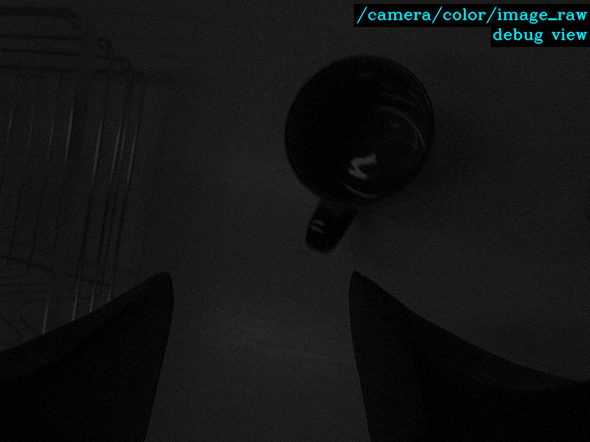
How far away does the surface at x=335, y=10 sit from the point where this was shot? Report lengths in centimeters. 36.9 centimeters
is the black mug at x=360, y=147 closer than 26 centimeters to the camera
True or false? false
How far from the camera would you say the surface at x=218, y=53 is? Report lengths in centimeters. 40.2 centimeters
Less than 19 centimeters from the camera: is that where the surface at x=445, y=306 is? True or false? false
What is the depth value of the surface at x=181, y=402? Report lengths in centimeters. 40.2 centimeters
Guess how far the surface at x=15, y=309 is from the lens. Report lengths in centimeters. 46.9 centimeters
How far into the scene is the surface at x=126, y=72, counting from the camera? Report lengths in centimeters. 43.2 centimeters
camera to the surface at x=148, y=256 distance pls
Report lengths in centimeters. 41.9 centimeters
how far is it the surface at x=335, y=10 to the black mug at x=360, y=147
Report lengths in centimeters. 11.5 centimeters
